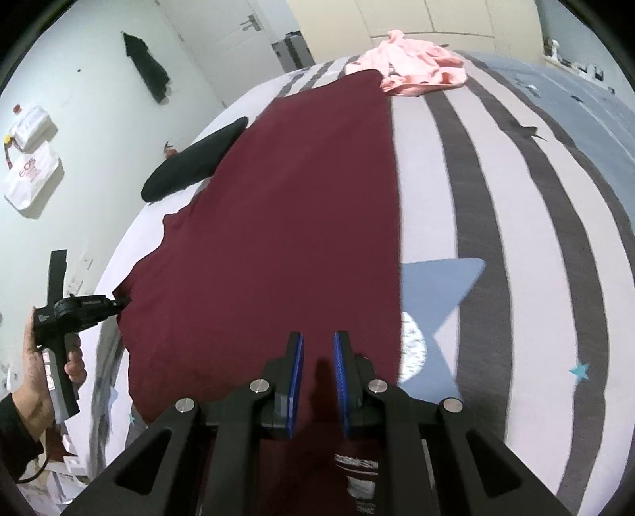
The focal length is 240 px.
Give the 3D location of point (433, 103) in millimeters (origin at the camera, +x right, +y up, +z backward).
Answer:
(183, 270, -279)

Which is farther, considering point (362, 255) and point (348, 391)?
point (362, 255)

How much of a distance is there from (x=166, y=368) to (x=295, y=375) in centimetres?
17.1

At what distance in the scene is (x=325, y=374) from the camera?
0.140 m

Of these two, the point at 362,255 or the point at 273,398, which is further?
the point at 362,255

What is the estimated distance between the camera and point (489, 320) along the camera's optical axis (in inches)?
4.83

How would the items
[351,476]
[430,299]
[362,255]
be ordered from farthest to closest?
[362,255] → [430,299] → [351,476]

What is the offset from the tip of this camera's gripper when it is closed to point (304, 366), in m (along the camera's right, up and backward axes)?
(-0.009, -0.021, -0.017)

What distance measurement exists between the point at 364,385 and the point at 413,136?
0.283 metres

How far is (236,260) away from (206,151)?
13.23 inches

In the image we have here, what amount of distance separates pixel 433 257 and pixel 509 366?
93mm

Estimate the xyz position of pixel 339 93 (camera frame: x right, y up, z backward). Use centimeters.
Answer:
(4.4, 35.0, -37.5)

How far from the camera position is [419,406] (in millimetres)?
69

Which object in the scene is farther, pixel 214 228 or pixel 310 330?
pixel 214 228

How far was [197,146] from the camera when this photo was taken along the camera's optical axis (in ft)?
1.466

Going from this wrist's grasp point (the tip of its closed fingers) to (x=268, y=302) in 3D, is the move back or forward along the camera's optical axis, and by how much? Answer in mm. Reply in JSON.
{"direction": "forward", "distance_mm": 54}

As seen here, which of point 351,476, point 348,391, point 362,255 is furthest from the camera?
point 362,255

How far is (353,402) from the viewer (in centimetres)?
7.1

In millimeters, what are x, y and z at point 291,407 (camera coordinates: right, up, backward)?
(-8, -43, -71)

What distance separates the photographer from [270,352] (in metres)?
0.161

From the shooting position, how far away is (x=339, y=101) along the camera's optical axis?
35.1cm

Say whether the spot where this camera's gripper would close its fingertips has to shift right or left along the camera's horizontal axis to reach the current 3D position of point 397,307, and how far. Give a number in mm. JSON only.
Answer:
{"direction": "right", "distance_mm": 50}

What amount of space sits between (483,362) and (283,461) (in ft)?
0.437

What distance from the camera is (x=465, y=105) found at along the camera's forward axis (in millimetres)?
252

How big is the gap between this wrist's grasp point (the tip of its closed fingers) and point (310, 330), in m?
0.030

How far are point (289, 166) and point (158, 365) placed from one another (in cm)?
26.4

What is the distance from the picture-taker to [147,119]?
1258 mm
